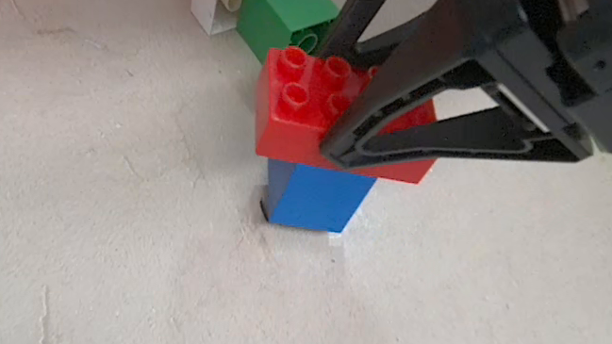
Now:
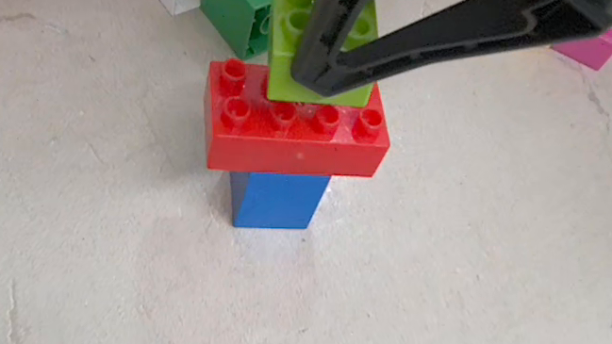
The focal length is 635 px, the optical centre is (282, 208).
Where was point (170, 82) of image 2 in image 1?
[205, 99]
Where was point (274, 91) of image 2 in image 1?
moved
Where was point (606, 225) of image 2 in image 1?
out of view
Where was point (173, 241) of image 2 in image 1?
[205, 256]
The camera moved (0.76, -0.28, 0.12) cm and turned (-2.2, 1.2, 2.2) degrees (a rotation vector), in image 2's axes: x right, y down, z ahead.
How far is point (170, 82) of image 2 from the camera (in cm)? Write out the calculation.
In image 1: (205, 99)
Lens distortion: small, but non-square pixels can throw off triangulation
Estimated depth ≈ 28.8 cm
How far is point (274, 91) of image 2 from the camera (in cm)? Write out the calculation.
In image 1: it moved, so can't triangulate
Estimated depth ≈ 20.1 cm
